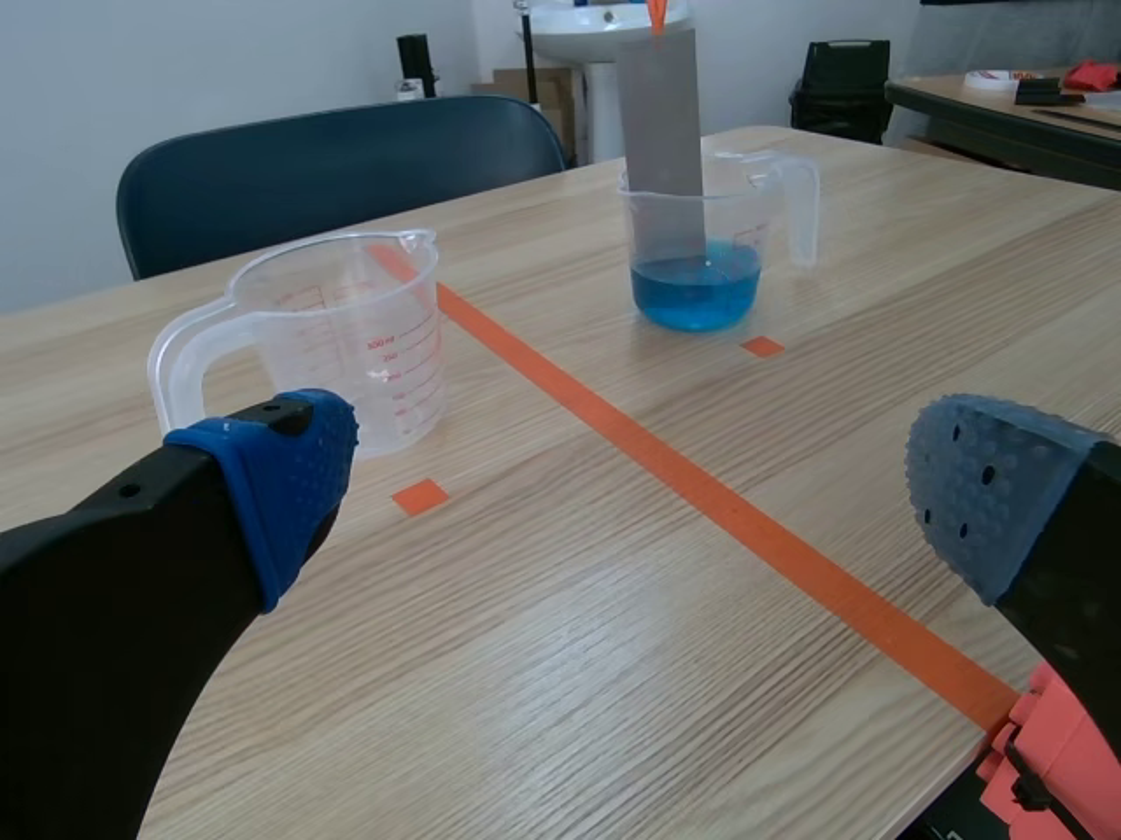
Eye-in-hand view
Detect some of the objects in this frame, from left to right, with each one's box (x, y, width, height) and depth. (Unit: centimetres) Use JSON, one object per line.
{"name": "dark blue chair", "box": [117, 96, 447, 184], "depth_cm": 62.6}
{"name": "clear plastic measuring cup", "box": [149, 231, 296, 226], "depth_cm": 27.5}
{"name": "orange tape square", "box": [392, 480, 58, 36], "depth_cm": 31.0}
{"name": "orange tape strip", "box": [440, 285, 578, 447], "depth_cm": 22.4}
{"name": "cardboard box", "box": [471, 68, 105, 93], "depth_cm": 260.2}
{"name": "clear plastic measuring cup", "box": [620, 152, 200, 179], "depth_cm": 38.5}
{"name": "blue liquid", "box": [631, 242, 129, 90], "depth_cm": 39.7}
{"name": "orange tape square", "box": [741, 336, 44, 23], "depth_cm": 40.2}
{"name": "white tape roll", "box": [965, 70, 74, 23], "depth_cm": 89.5}

